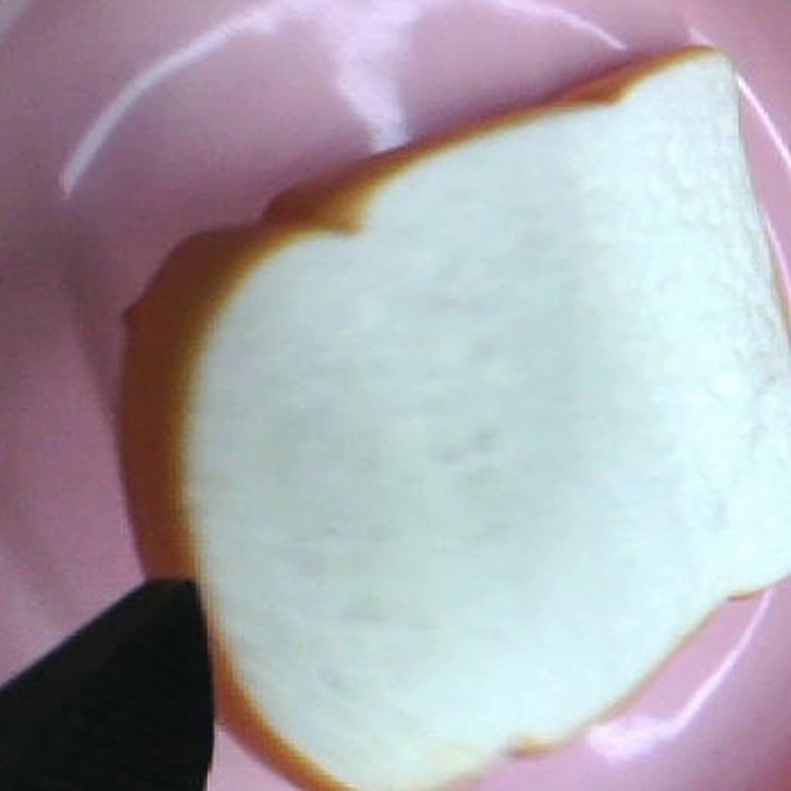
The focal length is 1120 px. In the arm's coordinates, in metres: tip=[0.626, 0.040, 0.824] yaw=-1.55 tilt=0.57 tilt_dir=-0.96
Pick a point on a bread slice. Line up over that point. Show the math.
Bread slice: pixel (470, 431)
Going straight down, the gripper lands at: (339, 530)
Gap right in the picture ≈ 0.023 m
Gap up in the picture ≈ 0.015 m
Picture right, in the arm's axes = (cos(yaw), sin(yaw)) = (cos(-1.55), sin(-1.55)) = (0.021, -1.000)
Picture up, in the arm's axes = (-sin(yaw), cos(yaw)) = (1.000, 0.021)
Move = gap right · picture right + gap up · picture up = 0.023 · (0.021, -1.000) + 0.015 · (1.000, 0.021) = (0.015, -0.023) m
Target = tip + move = (0.626, 0.040) + (0.015, -0.023) = (0.641, 0.017) m
Distance to move = √(0.015² + (-0.023)²) = 0.027 m
Lined up already (within 0.02 m)? 0.027 ≥ 0.02, so no
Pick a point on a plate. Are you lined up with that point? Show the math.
Plate: pixel (247, 26)
Going straight down, the gripper lands at: (339, 530)
Gap right in the picture ≈ -0.010 m
Gap up in the picture ≈ 0.082 m
Picture right, in the arm's axes = (cos(yaw), sin(yaw)) = (cos(-1.55), sin(-1.55)) = (0.021, -1.000)
Picture up, in the arm's axes = (-sin(yaw), cos(yaw)) = (1.000, 0.021)
Move = gap right · picture right + gap up · picture up = -0.010 · (0.021, -1.000) + 0.082 · (1.000, 0.021) = (0.082, 0.012) m
Target = tip + move = (0.626, 0.040) + (0.082, 0.012) = (0.708, 0.052) m
Distance to move = √(0.082² + 0.012²) = 0.083 m
Lined up (within 0.02 m)? 0.083 ≥ 0.02, so no
